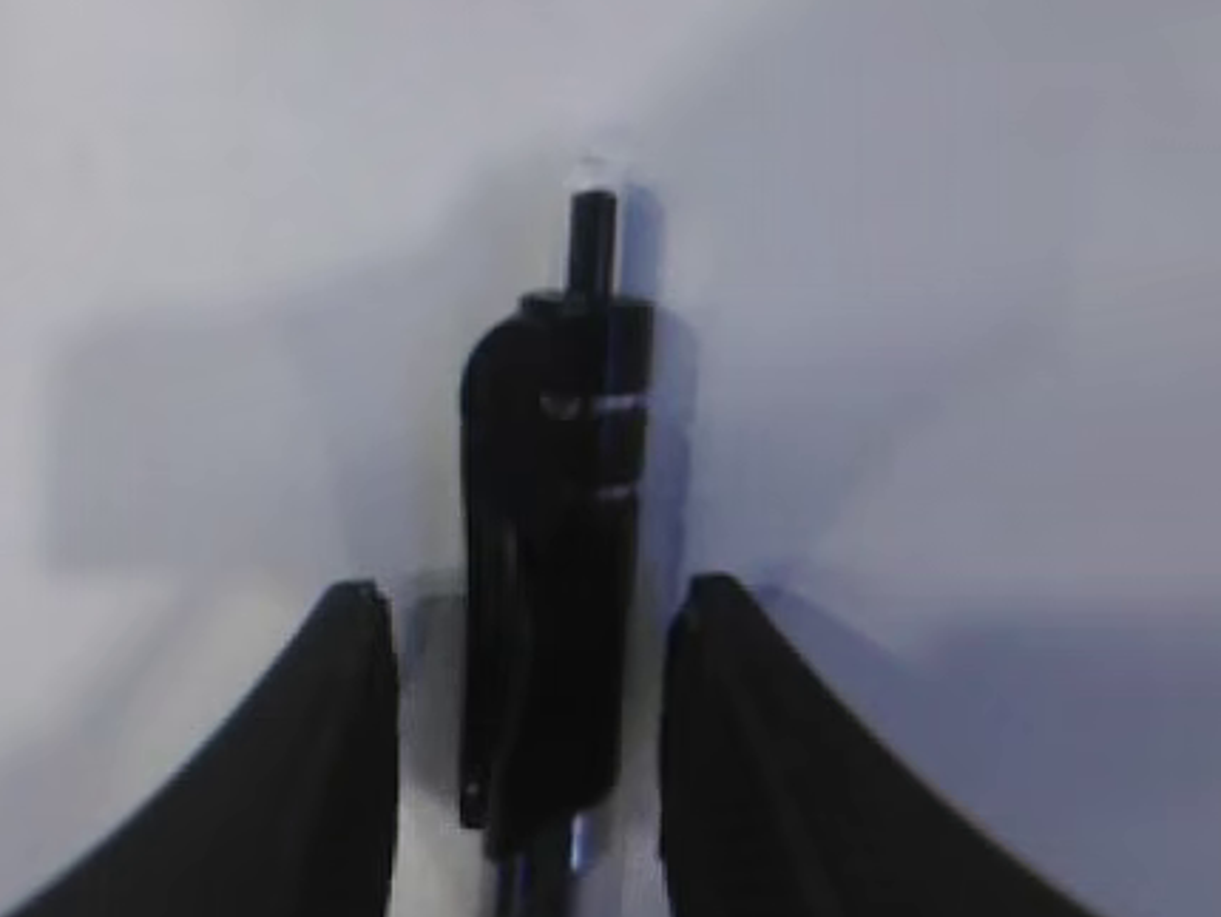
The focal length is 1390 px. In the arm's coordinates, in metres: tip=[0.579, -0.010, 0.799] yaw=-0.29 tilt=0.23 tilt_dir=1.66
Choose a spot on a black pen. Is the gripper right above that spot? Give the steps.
Black pen: at (546, 552)
Where the gripper would land: (522, 617)
Gap right in the picture: about 0.003 m
Gap up in the picture: about 0.008 m
Picture right, in the arm's axes = (cos(yaw), sin(yaw)) = (cos(-0.29), sin(-0.29)) = (0.958, -0.286)
Picture up, in the arm's axes = (-sin(yaw), cos(yaw)) = (0.286, 0.958)
Move = gap right * picture right + gap up * picture up = 0.003 * (0.958, -0.286) + 0.008 * (0.286, 0.958) = (0.005, 0.007) m
Goal = tip + move = (0.579, -0.010) + (0.005, 0.007) = (0.584, -0.003) m
Length of the move = sqrt(0.005^2 + 0.007^2) = 0.009 m
Lined up (within 0.02 m)? 0.009 < 0.02, so yes
